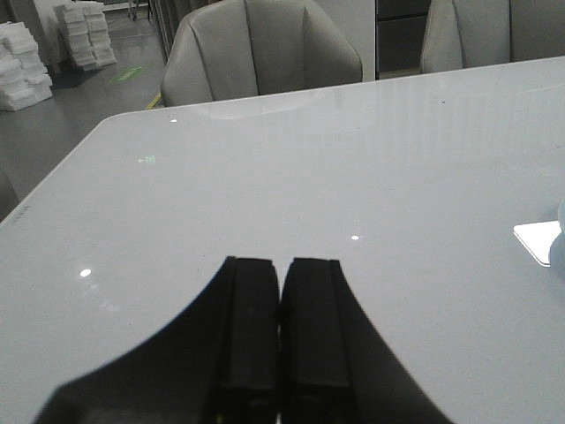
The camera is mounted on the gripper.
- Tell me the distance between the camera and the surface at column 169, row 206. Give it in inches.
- Approx. 20.4 in.
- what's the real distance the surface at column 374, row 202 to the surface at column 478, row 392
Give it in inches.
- Approx. 9.1 in.
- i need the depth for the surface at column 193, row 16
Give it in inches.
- Approx. 43.0 in.
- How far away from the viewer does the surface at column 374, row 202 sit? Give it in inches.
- Approx. 18.3 in.
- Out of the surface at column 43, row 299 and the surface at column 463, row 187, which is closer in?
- The surface at column 43, row 299.
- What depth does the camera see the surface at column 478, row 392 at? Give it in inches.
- Approx. 10.4 in.
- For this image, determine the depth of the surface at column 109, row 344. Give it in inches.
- Approx. 13.2 in.
